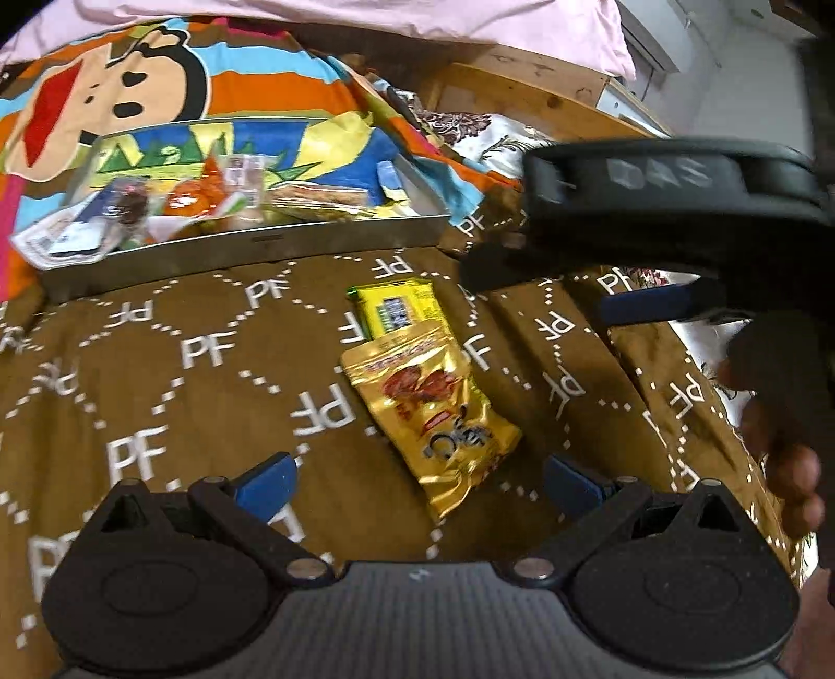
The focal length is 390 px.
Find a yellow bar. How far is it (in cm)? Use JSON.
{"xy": [397, 308], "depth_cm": 24.0}
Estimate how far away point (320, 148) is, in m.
0.414
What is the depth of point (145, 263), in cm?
21.2
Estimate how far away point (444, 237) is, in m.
0.364
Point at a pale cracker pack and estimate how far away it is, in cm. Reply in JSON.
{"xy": [319, 196], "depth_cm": 26.0}
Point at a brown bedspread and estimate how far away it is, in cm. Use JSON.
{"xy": [183, 376], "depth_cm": 17.6}
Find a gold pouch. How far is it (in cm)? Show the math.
Position in the image: (433, 413)
Edge pixels: (388, 438), (476, 383)
Size in the image = √((476 − 388)² + (438 − 383)²) = 104 px
Physical size ≈ 5.4 cm
Depth = focal length × physical size / size in the image = 390 × 5.4 / 104 = 20.2 cm
